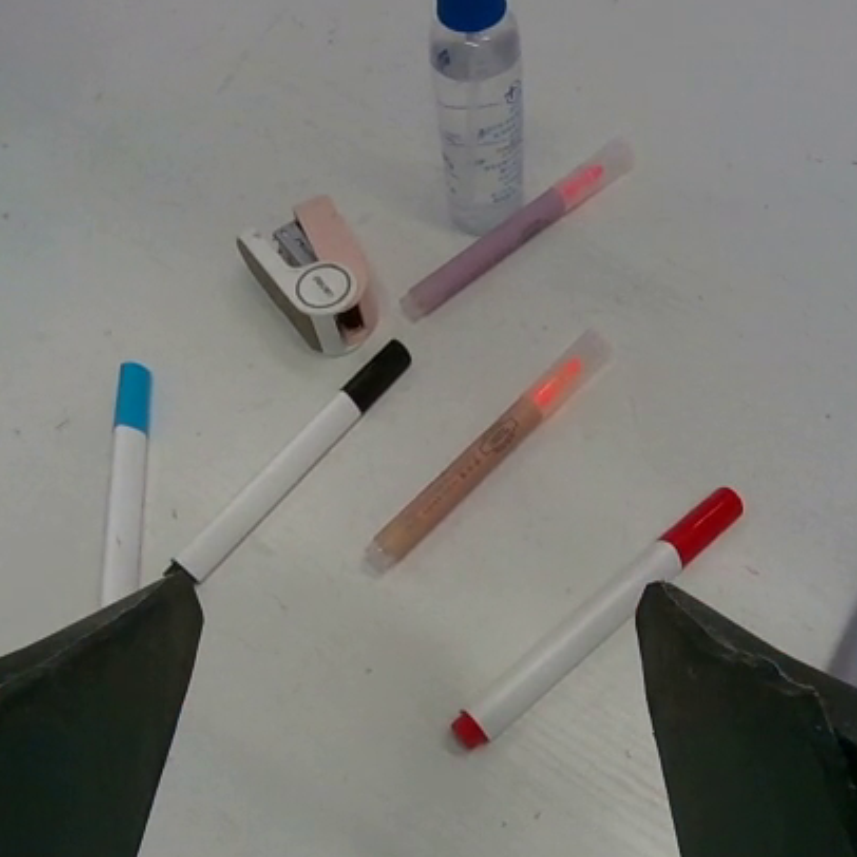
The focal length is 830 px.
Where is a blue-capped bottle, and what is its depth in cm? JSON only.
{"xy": [473, 96], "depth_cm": 28.6}
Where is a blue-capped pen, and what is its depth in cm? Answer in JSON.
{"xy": [127, 478], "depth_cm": 30.8}
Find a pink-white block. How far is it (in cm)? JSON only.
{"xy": [311, 273], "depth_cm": 31.4}
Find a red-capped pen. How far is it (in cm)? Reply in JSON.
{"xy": [594, 619], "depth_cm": 27.0}
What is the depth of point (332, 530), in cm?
29.8
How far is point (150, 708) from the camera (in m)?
0.127
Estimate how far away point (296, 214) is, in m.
0.335
